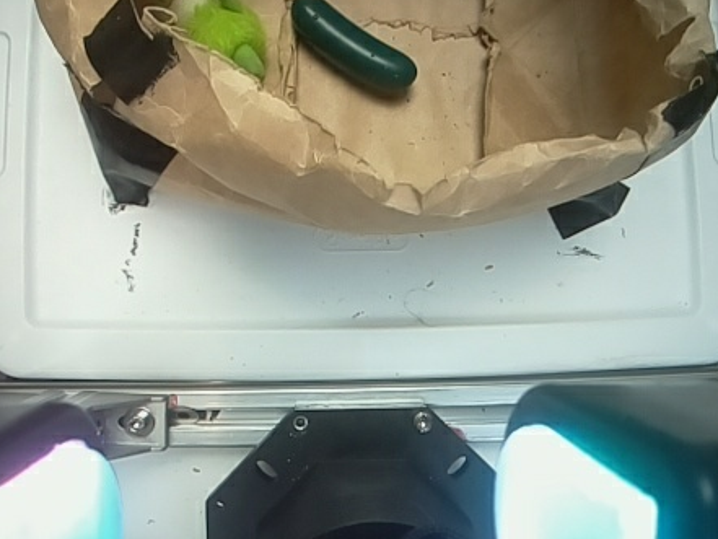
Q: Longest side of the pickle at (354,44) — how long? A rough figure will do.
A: 7 cm
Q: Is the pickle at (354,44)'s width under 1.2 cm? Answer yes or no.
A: no
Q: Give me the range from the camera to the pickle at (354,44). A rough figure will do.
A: 28 cm
